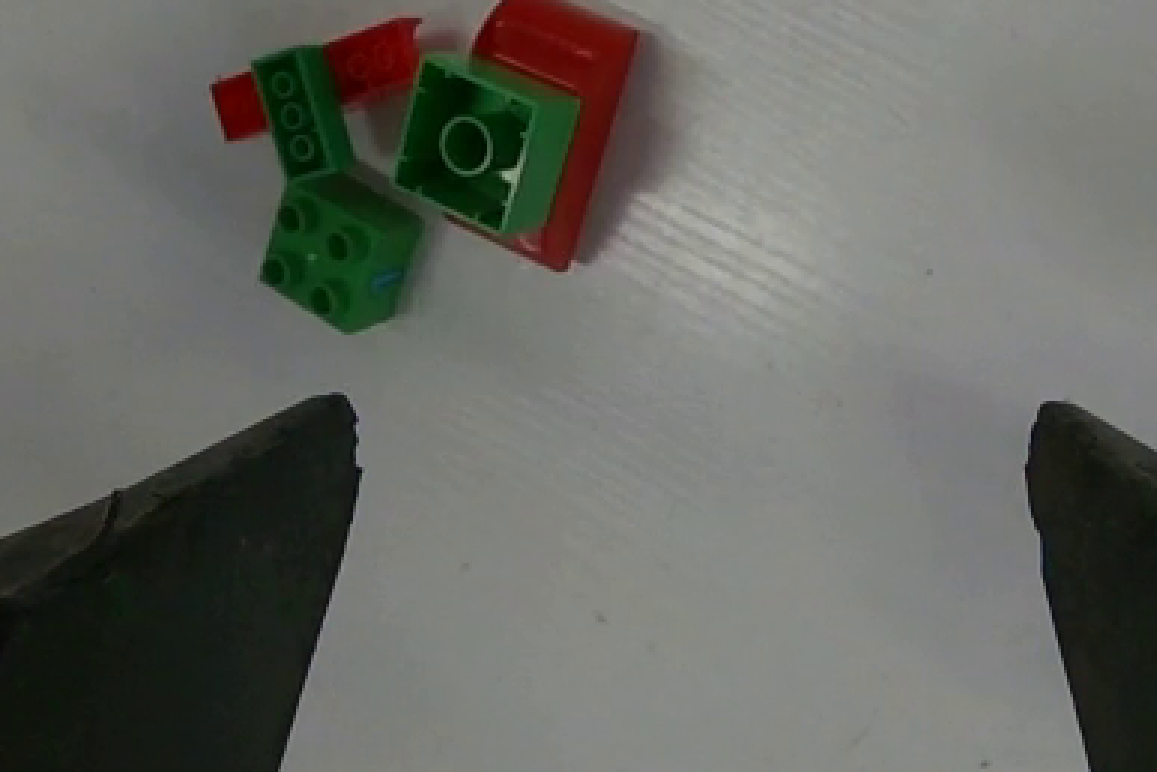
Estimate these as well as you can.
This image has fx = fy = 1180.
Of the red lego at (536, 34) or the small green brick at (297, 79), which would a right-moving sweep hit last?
the red lego
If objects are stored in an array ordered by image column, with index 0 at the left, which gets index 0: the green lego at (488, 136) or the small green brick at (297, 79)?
the small green brick
